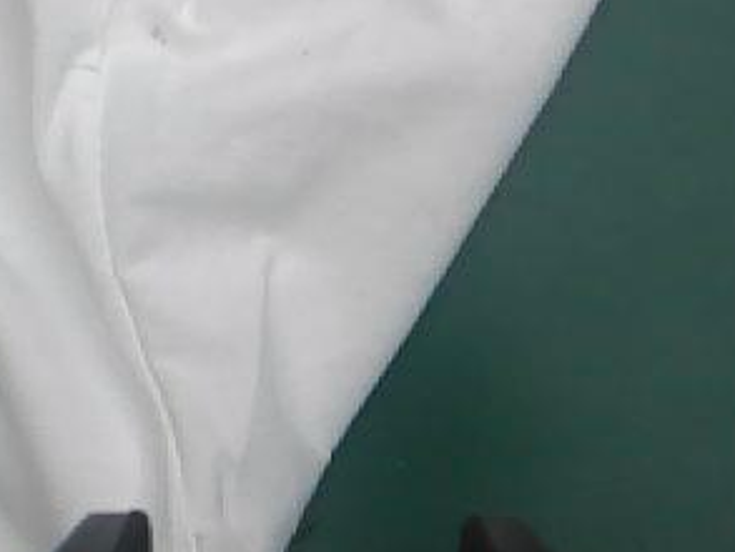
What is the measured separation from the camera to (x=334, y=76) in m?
0.29

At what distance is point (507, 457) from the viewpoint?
29.4 cm

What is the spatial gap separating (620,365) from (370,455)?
6.2 cm

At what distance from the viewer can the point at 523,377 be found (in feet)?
0.96

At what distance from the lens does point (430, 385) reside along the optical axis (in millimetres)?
294

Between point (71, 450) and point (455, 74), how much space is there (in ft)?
0.41

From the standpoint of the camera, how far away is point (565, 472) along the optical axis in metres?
0.29

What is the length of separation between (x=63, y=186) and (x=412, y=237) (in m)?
0.08

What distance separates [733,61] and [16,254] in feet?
0.57

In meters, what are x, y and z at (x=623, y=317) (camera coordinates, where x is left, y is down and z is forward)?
(-0.060, 0.010, 0.294)

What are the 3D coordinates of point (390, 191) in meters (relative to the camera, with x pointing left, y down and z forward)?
(-0.005, -0.020, 0.290)

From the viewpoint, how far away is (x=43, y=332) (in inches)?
11.30

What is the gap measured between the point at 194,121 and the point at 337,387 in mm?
71

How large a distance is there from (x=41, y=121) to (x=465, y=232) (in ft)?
0.34

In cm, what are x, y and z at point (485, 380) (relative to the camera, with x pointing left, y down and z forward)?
(-2.8, 2.5, 29.4)

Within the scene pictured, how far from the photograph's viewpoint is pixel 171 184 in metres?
0.29

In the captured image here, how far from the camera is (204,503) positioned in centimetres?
28.8

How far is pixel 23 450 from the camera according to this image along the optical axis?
0.29 m
